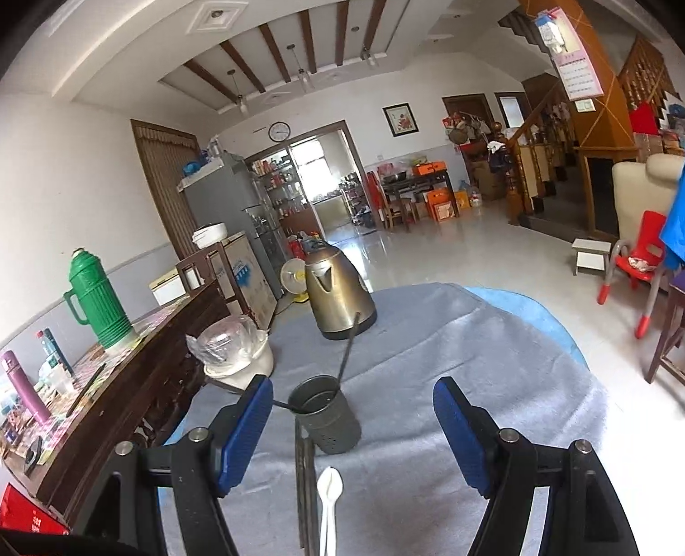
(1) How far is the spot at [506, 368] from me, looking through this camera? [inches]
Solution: 15.0 inches
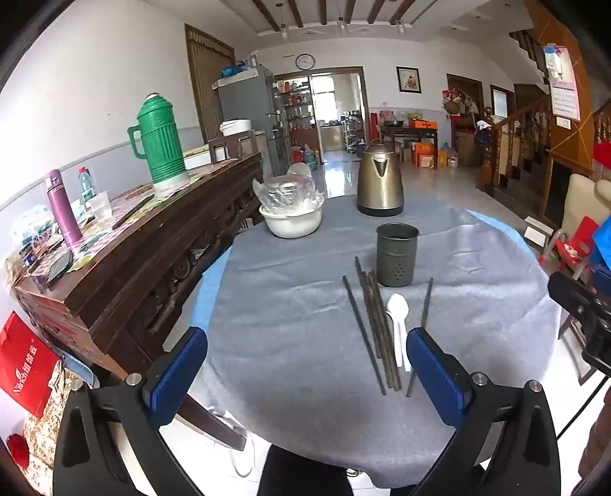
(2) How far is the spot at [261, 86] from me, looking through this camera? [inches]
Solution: 89.1 inches
